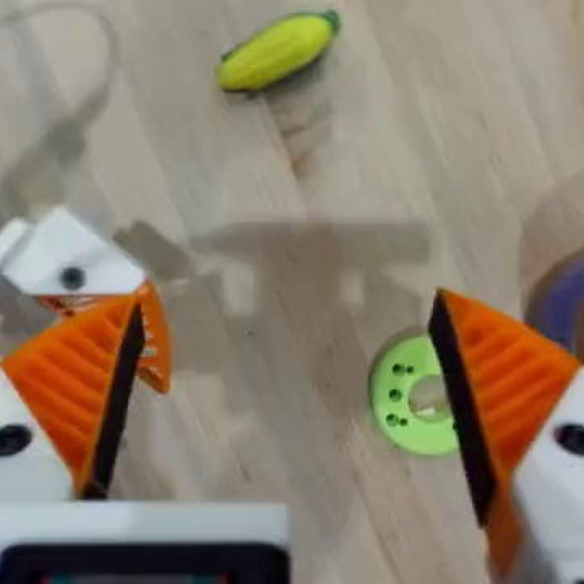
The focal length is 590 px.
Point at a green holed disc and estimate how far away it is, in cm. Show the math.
Position in the image: (406, 367)
Opposite edges: (395, 341), (421, 452)
Span in pixels = √((421 - 395)² + (452 - 341)²) = 114 px
True span ≈ 8.6 cm
Depth = focal length · true span / span in pixels = 590 · 8.6 / 114 = 44.5 cm
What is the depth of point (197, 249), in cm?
44.5
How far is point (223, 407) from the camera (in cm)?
45.7
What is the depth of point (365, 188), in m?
0.448
